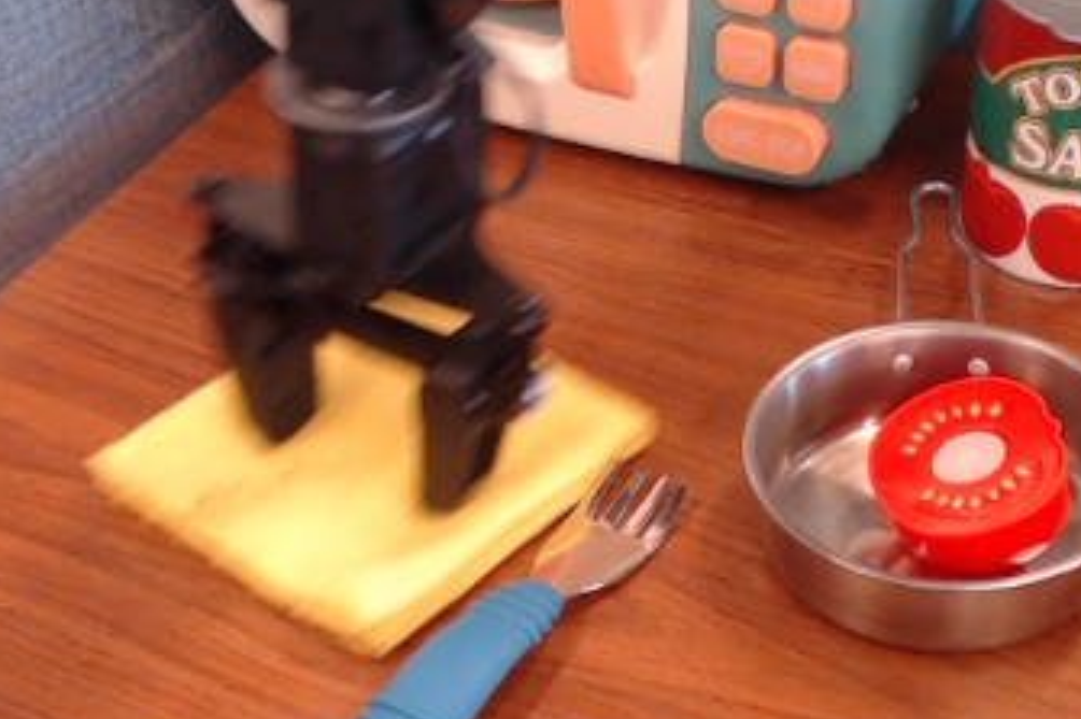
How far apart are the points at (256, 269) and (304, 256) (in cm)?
2.8
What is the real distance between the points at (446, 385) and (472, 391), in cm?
0.6
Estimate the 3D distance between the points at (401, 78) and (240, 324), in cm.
9.1
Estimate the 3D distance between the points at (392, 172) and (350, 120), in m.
0.019
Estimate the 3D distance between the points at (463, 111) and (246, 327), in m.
0.080
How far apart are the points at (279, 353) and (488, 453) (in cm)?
6.1
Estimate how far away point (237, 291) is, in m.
0.488
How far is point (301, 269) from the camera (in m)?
0.498
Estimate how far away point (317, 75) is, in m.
0.437
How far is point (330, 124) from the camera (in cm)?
43.4
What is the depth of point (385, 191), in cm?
45.0
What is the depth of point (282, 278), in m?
0.494
